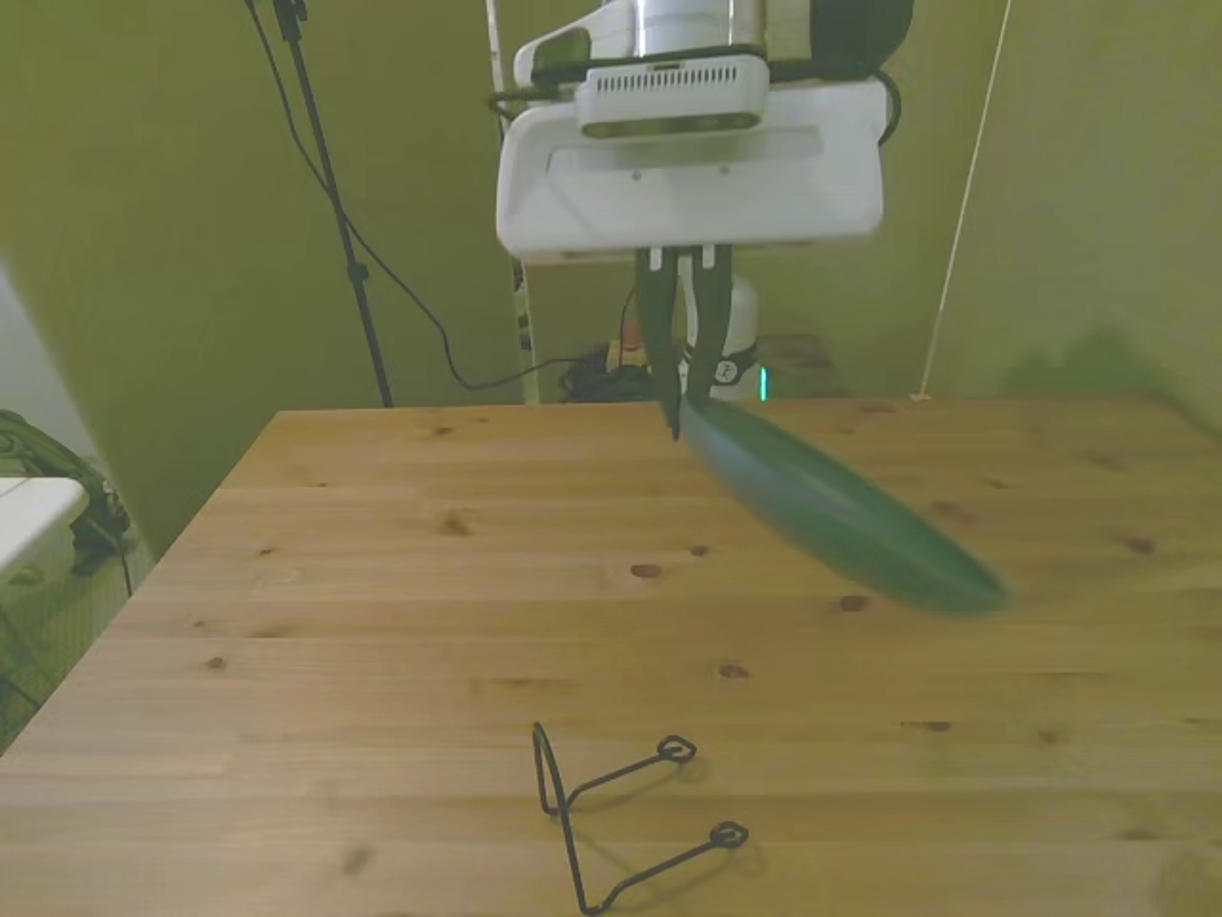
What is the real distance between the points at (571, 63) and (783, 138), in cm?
11.5
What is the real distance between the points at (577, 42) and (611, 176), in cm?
6.7
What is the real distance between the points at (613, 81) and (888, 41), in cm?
18.5
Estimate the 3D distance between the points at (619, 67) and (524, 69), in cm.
5.2
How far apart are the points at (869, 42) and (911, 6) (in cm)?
3.0
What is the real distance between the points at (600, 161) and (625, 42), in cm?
5.7
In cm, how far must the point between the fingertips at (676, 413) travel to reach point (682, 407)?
1.2
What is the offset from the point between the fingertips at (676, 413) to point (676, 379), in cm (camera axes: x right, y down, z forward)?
-0.1, -1.8, -1.2
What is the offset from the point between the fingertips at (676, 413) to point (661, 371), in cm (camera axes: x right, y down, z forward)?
-0.9, -2.2, -1.1
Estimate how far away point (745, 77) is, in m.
0.381
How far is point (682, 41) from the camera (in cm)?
35.8
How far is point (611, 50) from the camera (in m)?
0.372
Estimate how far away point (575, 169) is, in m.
0.399
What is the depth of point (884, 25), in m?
0.436
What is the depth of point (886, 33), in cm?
44.1
